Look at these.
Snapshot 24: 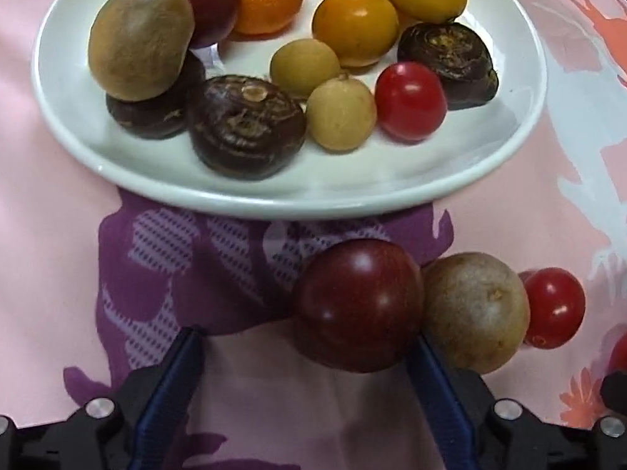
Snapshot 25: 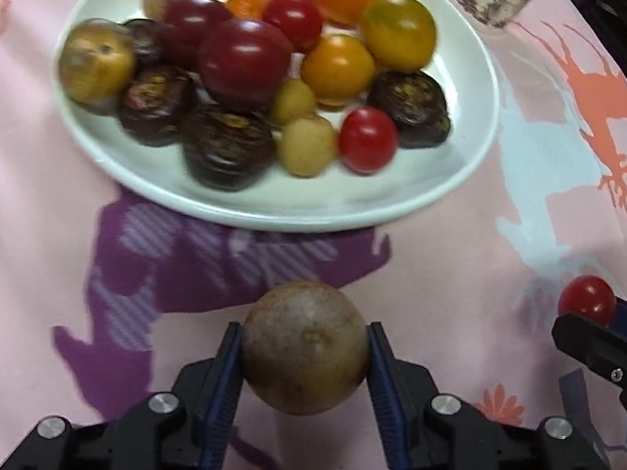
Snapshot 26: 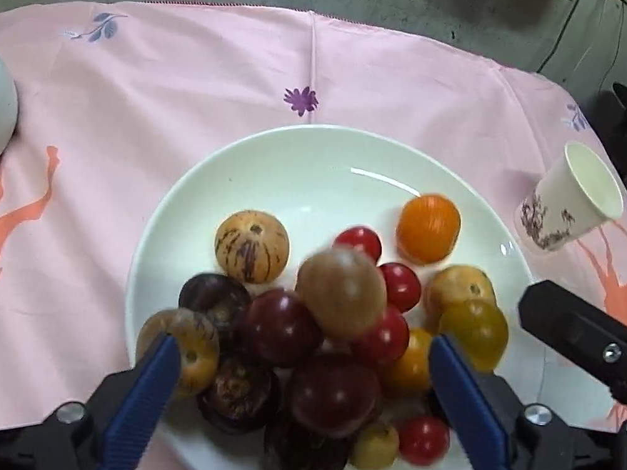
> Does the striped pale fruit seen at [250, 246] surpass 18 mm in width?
yes
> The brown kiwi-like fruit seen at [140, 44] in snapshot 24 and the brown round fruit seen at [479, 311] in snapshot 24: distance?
approx. 131 mm
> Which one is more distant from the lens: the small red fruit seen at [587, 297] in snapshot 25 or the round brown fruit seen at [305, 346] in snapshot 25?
the small red fruit
